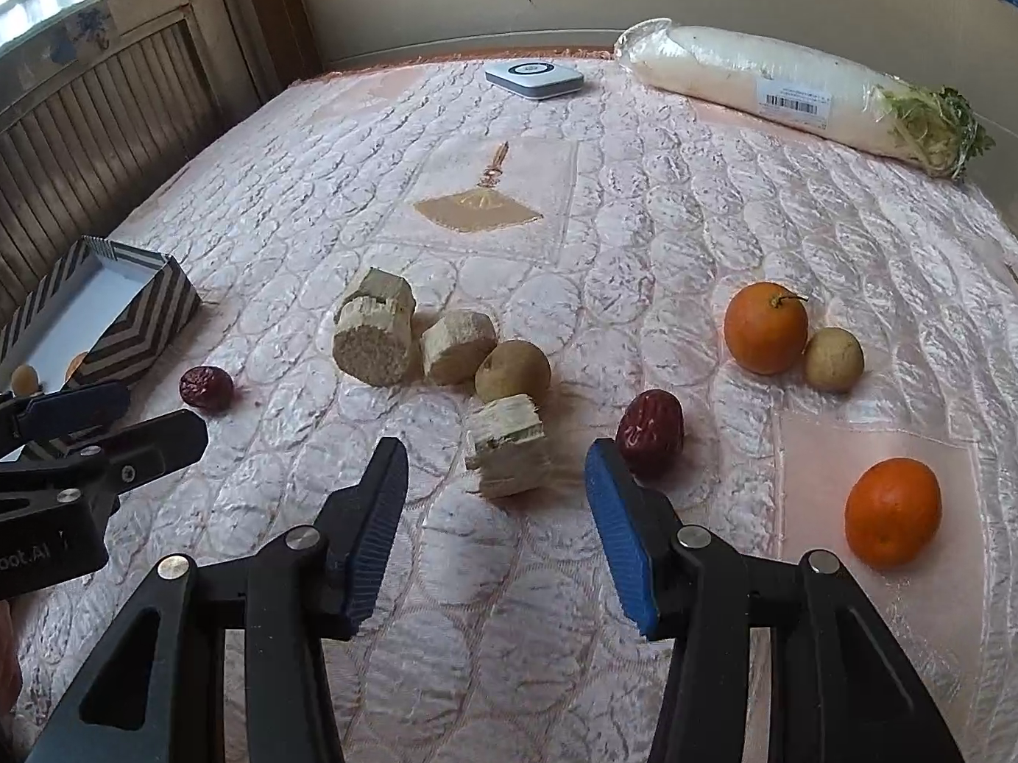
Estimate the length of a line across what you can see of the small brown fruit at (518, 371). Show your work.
Physical size: about 2.4 cm
Opposite edges: (477, 370), (551, 373)
Apparent size = sqrt((551 - 477)^2 + (373 - 370)^2) = 74 px
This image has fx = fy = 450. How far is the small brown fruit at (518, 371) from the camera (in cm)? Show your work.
Distance from the camera = focal length * physical size / apparent size = 450 * 2.4 / 74 = 14.6 cm
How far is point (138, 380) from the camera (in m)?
0.19
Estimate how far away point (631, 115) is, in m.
0.30
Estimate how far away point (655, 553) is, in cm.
7.1
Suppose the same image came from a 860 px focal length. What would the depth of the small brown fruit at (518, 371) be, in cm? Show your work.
Distance from the camera = focal length * physical size / apparent size = 860 * 2.4 / 74 = 27.9 cm
